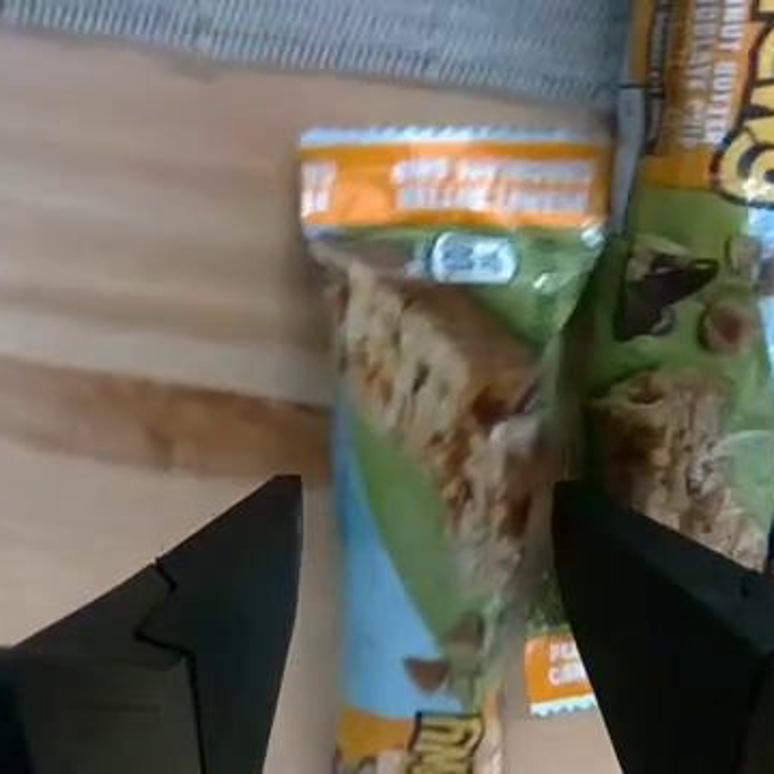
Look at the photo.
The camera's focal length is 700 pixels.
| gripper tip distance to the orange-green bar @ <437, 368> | 0.029 m. |
